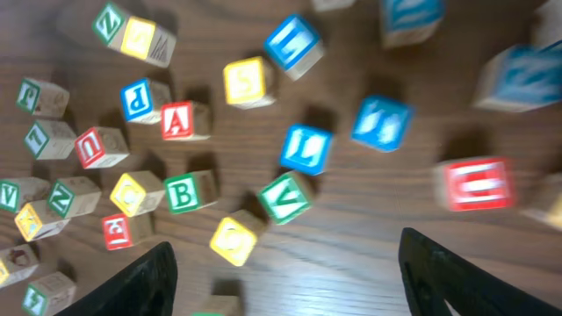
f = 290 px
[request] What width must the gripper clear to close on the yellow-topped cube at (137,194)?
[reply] 4.2 centimeters
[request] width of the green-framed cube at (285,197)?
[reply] 3.7 centimeters
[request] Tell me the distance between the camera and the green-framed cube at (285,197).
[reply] 20.9 centimeters
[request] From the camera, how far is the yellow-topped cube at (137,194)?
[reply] 24.8 centimeters
